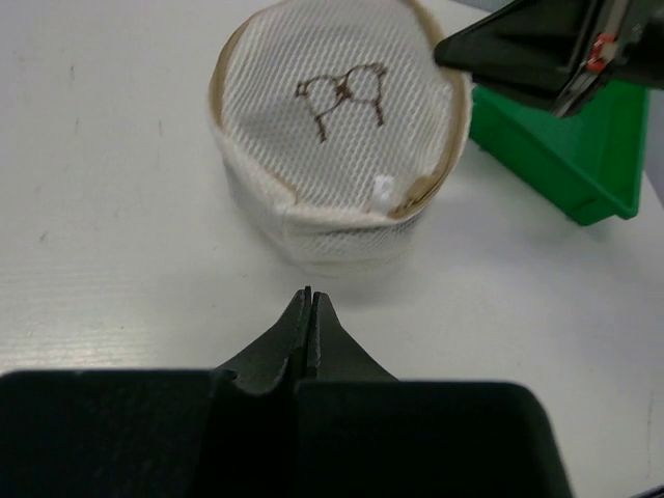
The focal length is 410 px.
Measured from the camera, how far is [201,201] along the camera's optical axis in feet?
1.135

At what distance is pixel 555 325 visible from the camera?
1.449ft

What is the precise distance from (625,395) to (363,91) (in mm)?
438

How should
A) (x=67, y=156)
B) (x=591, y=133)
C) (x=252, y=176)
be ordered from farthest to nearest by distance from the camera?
(x=591, y=133) → (x=67, y=156) → (x=252, y=176)

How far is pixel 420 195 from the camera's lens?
240 millimetres

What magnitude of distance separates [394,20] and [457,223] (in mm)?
248

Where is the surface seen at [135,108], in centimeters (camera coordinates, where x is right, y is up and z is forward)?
(-17.4, 12.8, 35.9)

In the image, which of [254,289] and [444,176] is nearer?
[444,176]

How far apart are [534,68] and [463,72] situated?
41 millimetres

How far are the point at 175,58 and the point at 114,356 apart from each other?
289 millimetres

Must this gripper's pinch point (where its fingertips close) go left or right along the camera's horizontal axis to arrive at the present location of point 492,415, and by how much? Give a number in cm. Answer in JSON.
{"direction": "right", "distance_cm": 1.8}

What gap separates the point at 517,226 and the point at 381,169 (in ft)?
1.002

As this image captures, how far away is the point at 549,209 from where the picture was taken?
521mm

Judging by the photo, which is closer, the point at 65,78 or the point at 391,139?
the point at 391,139

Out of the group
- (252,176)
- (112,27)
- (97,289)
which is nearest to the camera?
(252,176)

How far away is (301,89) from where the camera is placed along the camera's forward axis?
0.249 metres

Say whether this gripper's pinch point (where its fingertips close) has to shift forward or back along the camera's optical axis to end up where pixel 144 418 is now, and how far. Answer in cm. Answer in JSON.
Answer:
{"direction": "back", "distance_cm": 11.8}

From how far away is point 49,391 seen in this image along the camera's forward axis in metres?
0.033

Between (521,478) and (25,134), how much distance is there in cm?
39.6

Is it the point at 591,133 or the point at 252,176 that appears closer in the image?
the point at 252,176

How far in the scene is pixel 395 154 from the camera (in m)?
0.248

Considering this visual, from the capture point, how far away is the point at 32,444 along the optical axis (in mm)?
30

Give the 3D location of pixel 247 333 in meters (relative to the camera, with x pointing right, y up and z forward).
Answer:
(-0.065, -0.064, 0.317)

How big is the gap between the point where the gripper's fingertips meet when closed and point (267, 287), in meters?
0.194

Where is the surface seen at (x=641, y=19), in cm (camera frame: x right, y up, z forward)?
(16.1, 12.0, 20.9)

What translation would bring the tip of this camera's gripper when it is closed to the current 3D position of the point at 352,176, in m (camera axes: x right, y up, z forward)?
(0.019, 0.063, 0.096)

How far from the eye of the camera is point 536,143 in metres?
0.469
